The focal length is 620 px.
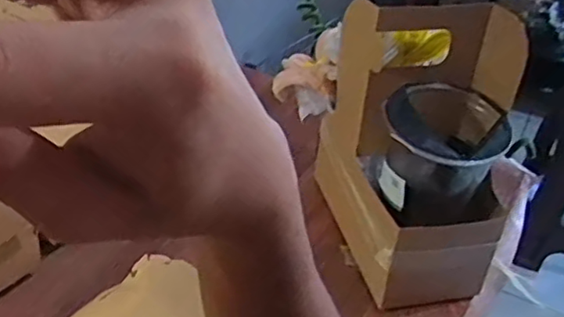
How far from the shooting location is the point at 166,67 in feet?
0.405

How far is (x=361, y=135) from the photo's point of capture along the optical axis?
519mm

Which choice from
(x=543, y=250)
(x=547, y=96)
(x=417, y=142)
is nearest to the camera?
(x=417, y=142)

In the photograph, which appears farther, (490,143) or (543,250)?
(543,250)

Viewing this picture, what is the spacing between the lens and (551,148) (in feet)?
5.373

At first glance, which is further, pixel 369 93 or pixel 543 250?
pixel 543 250

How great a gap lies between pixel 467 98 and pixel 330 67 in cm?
11.4

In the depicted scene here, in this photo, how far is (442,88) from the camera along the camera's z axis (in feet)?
1.654

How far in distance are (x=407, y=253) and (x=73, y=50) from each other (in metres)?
0.410

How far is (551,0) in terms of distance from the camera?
220.8 cm

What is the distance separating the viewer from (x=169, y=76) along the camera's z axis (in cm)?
12.4

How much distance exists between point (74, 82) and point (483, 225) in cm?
42.2

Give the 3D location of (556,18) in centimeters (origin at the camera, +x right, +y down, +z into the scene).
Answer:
(94.8, -48.5, 220.2)

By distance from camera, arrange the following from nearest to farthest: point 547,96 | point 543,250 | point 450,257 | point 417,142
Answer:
point 417,142 < point 450,257 < point 543,250 < point 547,96

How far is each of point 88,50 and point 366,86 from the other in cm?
39.0

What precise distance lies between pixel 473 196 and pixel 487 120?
0.062 meters

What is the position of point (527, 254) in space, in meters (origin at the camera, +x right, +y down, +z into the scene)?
(0.641, 0.251, 1.674)

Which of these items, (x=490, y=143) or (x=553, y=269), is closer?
(x=490, y=143)

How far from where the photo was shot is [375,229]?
501 mm

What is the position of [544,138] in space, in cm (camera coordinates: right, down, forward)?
(66.2, -5.0, 161.6)

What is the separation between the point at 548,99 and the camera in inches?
82.97

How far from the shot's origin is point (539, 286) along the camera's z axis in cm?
169.5

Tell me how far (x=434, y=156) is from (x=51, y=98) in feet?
1.207
